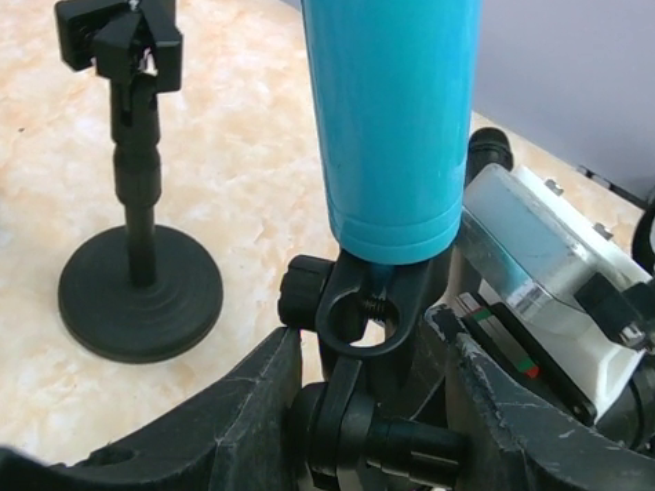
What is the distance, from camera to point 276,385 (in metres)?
0.11

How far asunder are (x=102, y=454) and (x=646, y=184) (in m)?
0.73

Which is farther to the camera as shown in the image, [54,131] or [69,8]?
[54,131]

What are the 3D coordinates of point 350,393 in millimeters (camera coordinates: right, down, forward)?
(5, 28, 113)

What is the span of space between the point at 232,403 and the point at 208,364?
0.33m

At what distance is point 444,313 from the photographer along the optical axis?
194 millimetres

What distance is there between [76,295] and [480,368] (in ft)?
1.17

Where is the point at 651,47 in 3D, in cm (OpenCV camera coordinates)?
(32.8, -20.0, 58.5)

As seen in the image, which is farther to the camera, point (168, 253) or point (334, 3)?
point (168, 253)

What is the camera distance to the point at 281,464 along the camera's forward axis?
10.6 cm

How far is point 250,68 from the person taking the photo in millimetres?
614

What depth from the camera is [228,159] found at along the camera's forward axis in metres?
0.53

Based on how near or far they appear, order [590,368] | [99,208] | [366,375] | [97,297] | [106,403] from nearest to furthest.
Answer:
[366,375] < [590,368] < [106,403] < [97,297] < [99,208]

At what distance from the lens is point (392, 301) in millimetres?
128

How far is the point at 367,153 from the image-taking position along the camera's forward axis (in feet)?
0.37

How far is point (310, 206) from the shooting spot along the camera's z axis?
0.52 metres

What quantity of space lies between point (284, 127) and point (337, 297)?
463 mm

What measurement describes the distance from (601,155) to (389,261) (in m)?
0.65

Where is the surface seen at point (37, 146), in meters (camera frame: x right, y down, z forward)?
(-0.231, -0.079, 0.497)

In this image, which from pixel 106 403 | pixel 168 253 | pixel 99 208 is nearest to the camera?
pixel 106 403

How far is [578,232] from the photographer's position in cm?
14.4

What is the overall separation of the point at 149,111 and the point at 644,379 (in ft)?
0.81
